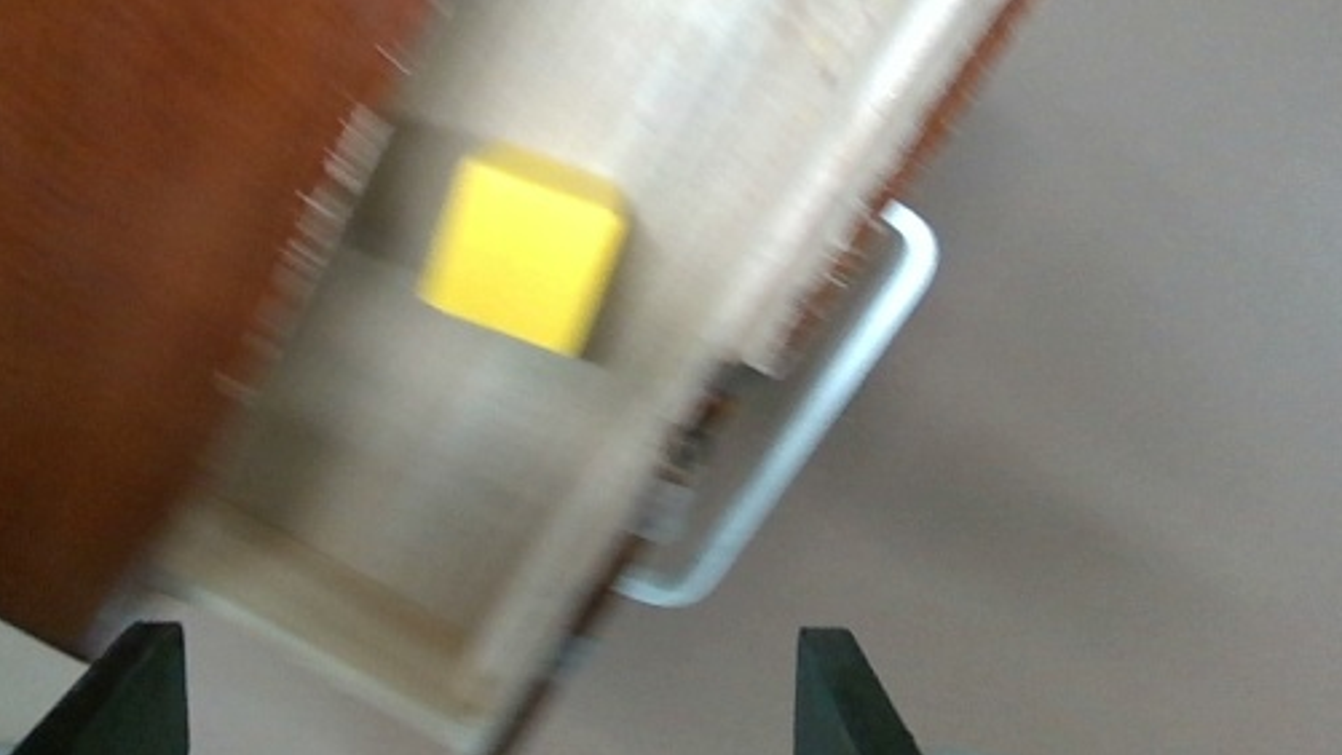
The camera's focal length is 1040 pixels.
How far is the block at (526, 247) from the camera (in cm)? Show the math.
True span: about 5.7 cm
Endpoints: (441, 216), (612, 278)
Apparent span = sqrt((612 - 441)^2 + (278 - 216)^2) = 182 px
Distance = focal length * true span / apparent span = 1040 * 5.7 / 182 = 32.6 cm
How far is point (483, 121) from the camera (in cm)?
36.0
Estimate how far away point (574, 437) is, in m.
0.388
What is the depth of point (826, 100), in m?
0.350
